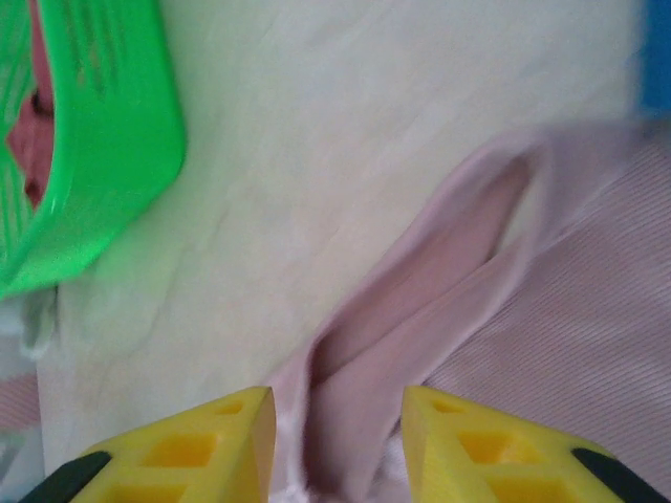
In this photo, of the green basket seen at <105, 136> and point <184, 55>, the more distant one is point <184, 55>.
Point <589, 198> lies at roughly 14.2 centimetres from the camera.
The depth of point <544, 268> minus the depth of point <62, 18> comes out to -9.8 centimetres.
